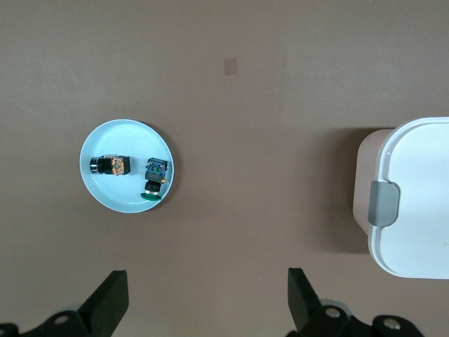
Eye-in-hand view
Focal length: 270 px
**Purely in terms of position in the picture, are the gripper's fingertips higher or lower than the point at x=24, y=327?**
Higher

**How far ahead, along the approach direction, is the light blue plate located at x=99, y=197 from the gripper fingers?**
37.5 centimetres

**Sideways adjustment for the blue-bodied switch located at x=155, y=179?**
12.5 centimetres left

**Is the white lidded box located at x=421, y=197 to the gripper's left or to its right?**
Right

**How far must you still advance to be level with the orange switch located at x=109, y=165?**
35.1 centimetres

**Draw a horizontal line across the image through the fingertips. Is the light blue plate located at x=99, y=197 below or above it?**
Above

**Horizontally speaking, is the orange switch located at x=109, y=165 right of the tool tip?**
No

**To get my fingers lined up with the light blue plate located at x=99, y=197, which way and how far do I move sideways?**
24.5 centimetres left

